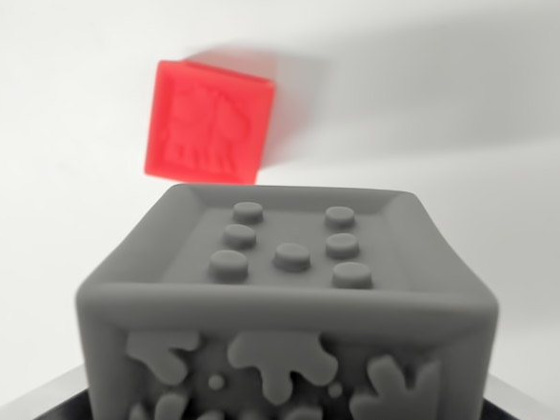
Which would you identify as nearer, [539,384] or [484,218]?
[484,218]

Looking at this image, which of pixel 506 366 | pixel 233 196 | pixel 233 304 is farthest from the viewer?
pixel 506 366

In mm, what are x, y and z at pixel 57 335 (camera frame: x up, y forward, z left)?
(-83, 326, 147)

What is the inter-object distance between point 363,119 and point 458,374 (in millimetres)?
219

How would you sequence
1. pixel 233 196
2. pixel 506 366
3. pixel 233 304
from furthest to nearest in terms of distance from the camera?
pixel 506 366 → pixel 233 196 → pixel 233 304

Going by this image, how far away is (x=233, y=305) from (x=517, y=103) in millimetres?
257

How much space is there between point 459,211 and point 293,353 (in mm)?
245

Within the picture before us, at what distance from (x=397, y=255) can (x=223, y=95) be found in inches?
6.37

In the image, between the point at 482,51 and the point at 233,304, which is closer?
the point at 233,304

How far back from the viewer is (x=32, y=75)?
10.85 inches

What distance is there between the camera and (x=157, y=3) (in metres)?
0.262

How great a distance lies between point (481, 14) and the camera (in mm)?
258

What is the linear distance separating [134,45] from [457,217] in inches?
8.34

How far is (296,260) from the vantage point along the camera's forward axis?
0.078 metres

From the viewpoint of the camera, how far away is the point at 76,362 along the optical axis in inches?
13.05

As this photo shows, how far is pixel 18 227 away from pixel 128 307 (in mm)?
272

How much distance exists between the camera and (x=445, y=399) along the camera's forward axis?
0.242ft

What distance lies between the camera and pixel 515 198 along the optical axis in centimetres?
28.7

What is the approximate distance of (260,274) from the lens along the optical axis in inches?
3.05

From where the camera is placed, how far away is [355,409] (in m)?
0.073

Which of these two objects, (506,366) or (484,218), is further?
(506,366)

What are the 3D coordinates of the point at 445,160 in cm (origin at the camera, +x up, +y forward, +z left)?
(2.9, 28.2, -9.7)

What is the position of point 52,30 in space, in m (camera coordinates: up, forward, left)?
(0.098, 0.268, 0.124)
